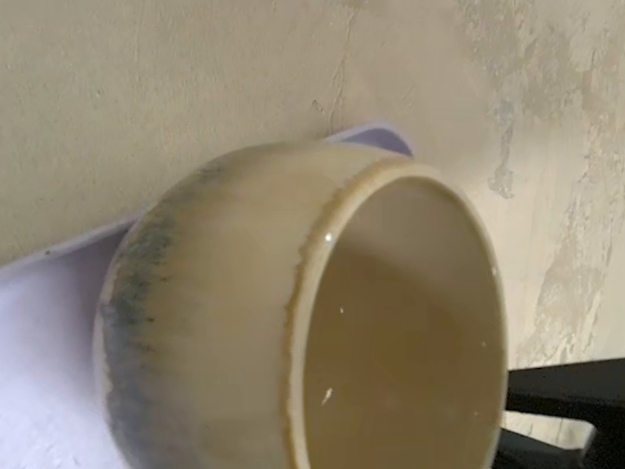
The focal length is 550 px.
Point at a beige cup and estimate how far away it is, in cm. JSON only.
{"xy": [300, 316], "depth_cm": 9.5}
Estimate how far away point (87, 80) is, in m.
0.164
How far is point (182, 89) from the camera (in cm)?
18.5
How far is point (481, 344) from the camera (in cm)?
15.0
